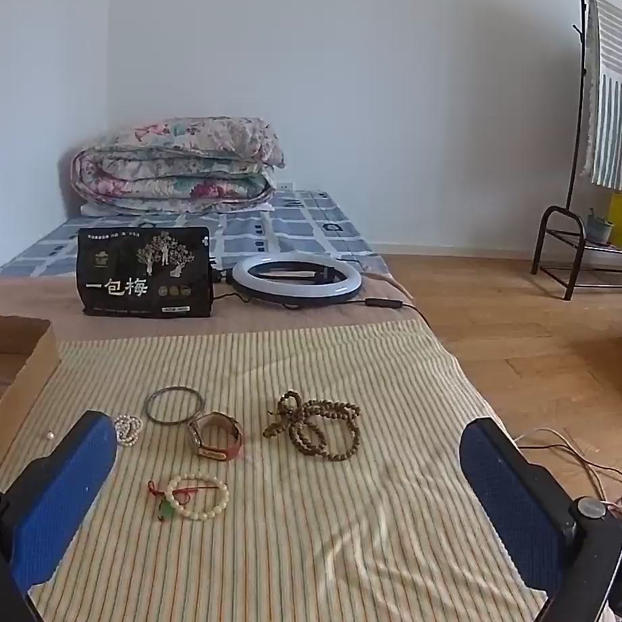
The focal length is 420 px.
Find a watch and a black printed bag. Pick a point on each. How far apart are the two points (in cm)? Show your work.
Watch: at (215, 436), depth ≈ 43.6 cm
Black printed bag: at (144, 274), depth ≈ 66.7 cm
Gap across the image ≈ 24.6 cm
Depth gap = 66.7 − 43.6 = 23.1 cm
Distance = √(gap across the image² + depth gap²) = √(24.6² + 23.1²) = 33.7 cm
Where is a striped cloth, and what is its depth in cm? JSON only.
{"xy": [281, 568], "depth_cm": 28.9}
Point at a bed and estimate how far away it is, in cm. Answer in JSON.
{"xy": [25, 298], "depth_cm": 71.8}
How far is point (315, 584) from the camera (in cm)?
27.4
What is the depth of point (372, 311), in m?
0.726
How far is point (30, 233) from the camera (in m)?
1.098
